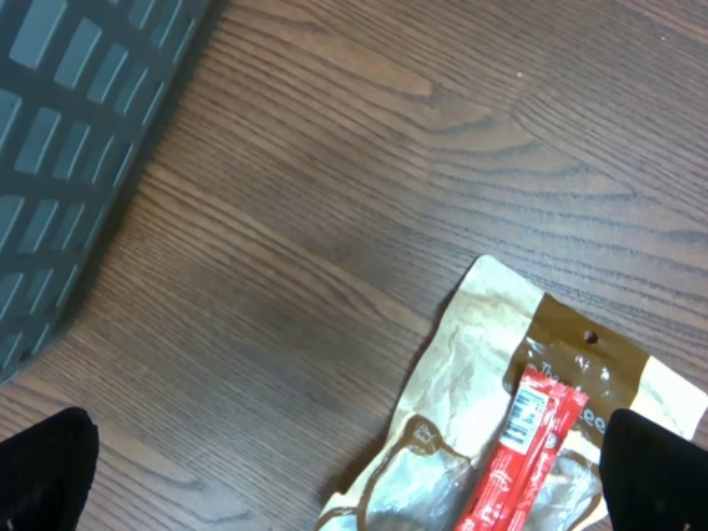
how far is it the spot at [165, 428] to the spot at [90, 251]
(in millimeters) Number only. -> 121
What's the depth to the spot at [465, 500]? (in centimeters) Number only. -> 27.2
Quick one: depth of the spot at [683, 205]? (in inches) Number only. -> 10.9
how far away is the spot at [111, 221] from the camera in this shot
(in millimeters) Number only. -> 276
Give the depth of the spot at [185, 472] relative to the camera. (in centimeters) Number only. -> 30.1
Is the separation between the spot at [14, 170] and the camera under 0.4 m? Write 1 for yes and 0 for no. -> 1
